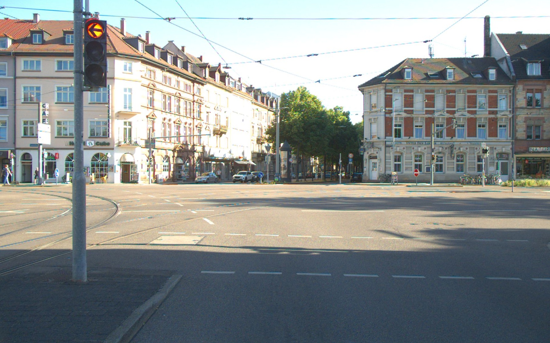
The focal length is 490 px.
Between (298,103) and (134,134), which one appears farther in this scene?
(298,103)

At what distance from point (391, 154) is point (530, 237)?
47.3 meters

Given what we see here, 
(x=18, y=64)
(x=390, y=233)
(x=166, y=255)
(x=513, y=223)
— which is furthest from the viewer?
(x=18, y=64)

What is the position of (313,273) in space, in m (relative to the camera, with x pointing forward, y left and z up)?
(7.05, -0.55, -1.40)

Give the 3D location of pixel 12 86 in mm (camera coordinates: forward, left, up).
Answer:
(57320, 30416, 9402)

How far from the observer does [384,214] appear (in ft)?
51.0

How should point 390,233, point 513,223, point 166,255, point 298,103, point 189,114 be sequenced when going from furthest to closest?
point 189,114, point 298,103, point 513,223, point 390,233, point 166,255

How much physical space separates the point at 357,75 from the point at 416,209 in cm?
764

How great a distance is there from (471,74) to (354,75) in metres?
41.7

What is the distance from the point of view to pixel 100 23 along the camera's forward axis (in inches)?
240

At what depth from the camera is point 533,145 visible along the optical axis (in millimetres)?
57743

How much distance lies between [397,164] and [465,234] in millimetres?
47683

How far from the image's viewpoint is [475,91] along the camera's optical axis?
57736 mm

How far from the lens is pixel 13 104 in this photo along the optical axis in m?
57.4

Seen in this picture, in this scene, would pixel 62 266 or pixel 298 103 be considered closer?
pixel 62 266

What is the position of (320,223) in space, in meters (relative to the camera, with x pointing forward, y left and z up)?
(13.30, -1.23, -1.34)

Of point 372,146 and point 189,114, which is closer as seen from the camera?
point 372,146

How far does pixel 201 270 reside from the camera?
23.5ft

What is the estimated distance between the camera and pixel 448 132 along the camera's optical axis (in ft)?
190

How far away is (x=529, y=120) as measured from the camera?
5781 centimetres

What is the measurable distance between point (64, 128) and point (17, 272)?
55558 mm

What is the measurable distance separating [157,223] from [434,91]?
2018 inches

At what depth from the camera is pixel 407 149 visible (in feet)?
189
